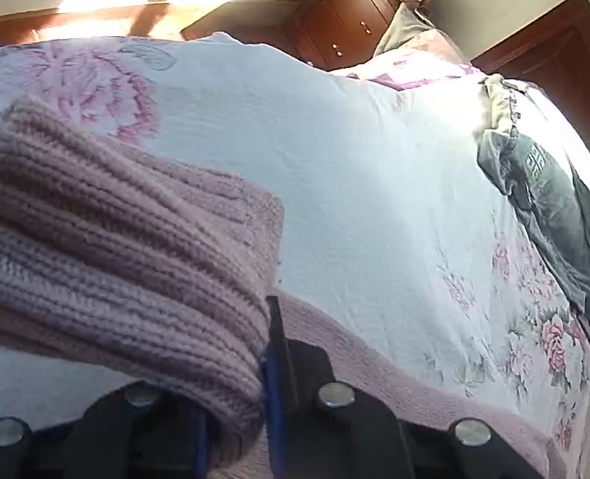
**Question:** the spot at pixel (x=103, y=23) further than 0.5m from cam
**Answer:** yes

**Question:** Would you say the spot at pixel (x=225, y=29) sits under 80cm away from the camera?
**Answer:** no

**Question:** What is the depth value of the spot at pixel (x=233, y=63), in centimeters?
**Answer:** Depth: 27.4cm.

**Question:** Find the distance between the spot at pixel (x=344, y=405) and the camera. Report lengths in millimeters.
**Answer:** It's roughly 78mm from the lens.

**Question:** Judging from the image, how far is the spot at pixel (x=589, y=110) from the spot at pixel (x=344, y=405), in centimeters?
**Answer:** Around 174.0cm.

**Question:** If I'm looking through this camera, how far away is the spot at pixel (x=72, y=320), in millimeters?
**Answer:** It's 76mm away.

